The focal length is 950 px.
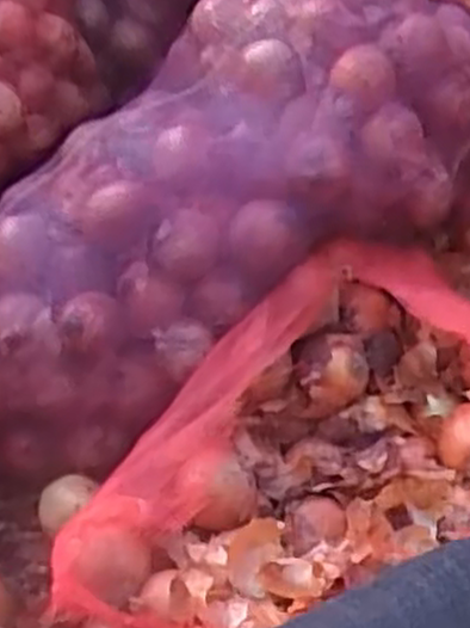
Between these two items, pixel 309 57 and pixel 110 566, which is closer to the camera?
pixel 110 566

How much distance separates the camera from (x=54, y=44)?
4.411 ft

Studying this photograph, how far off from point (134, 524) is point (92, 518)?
0.129ft

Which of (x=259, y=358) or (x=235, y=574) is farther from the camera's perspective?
(x=259, y=358)

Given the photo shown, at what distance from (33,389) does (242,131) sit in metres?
0.369

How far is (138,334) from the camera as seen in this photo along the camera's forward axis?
3.423 ft

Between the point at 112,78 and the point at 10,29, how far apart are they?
0.349 meters

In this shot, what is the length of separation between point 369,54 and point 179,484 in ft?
1.788

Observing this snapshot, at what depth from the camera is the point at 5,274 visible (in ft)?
3.628

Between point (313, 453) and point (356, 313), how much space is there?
182 mm

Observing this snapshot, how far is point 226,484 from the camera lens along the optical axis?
3.035 ft

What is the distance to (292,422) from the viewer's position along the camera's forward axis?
1.040 metres

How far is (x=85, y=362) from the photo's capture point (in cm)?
103.2

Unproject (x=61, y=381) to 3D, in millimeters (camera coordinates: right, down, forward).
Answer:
(-183, 74, 1043)

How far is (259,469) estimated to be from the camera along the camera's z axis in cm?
101.9

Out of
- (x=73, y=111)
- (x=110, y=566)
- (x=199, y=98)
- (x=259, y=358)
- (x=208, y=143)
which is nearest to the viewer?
(x=110, y=566)

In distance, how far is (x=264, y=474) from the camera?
1019 millimetres

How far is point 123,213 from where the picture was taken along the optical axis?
3.428 ft

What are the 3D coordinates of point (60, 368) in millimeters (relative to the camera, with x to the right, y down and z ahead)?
(-183, 60, 1037)

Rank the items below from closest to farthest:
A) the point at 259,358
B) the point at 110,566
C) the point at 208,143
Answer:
the point at 110,566
the point at 259,358
the point at 208,143

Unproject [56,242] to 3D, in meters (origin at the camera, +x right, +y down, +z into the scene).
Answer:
(-0.190, -0.073, 1.076)

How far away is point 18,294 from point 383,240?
0.437 metres

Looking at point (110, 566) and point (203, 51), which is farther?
point (203, 51)
